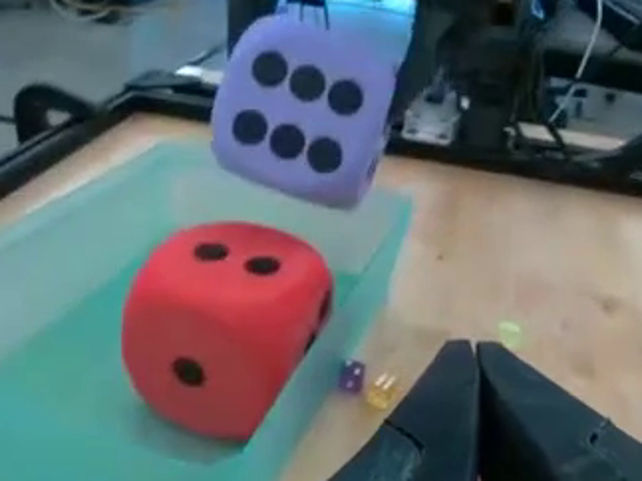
In the frame, which way do you look from the purple die at (x=309, y=82) to find the red die at (x=229, y=303): down or up?
Options: up | down
Answer: down
Should the robot shift its gripper right or left to make more space between the gripper and the purple die at (x=309, y=82)?
Options: left | right
Answer: right
Which direction should the gripper move sideways to line up with the red die at (x=229, y=303)?
Options: left | right
Answer: left
